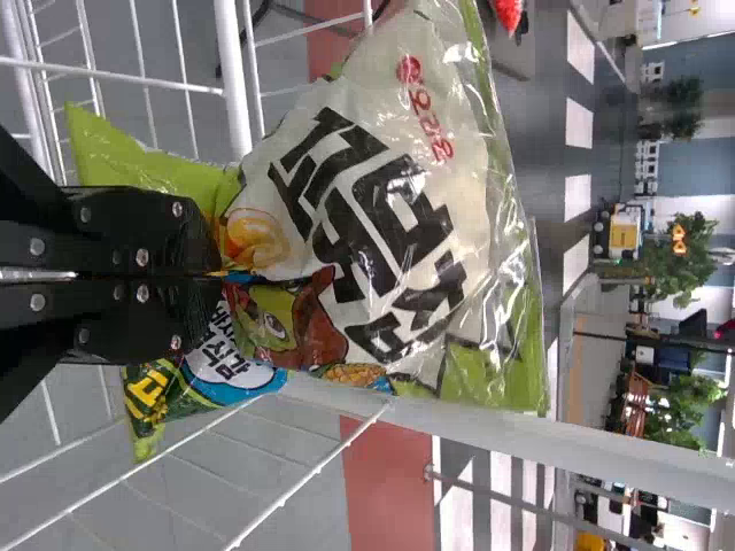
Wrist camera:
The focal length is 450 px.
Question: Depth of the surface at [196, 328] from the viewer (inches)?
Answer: 5.8 in

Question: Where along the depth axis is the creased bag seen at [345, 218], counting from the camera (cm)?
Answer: 14.1 cm

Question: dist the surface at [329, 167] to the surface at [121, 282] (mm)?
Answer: 69 mm

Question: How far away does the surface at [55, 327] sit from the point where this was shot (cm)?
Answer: 10.7 cm

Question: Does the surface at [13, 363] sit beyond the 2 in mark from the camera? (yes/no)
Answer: yes

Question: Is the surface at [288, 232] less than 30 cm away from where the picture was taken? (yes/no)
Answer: yes

